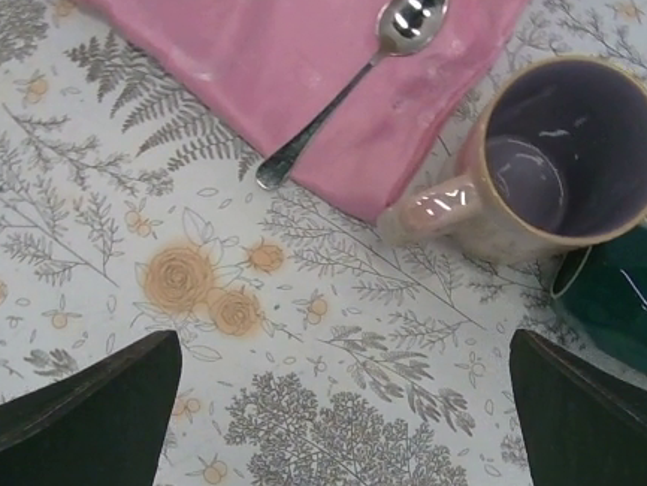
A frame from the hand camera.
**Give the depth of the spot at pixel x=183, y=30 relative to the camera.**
About 37.1cm.

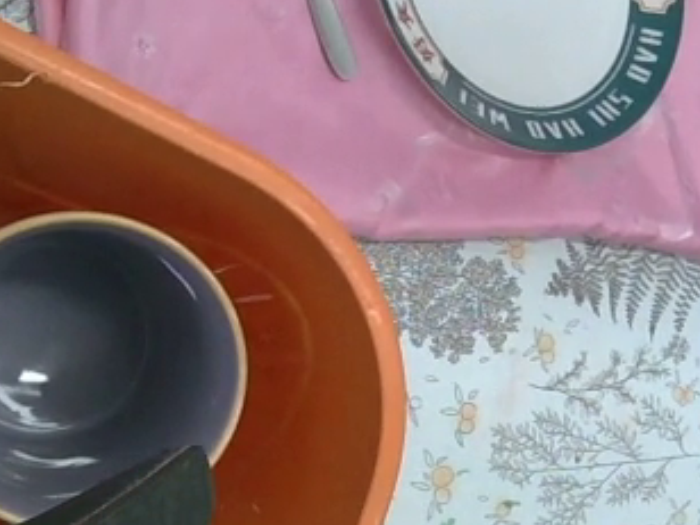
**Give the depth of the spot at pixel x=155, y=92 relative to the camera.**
About 39.8cm.

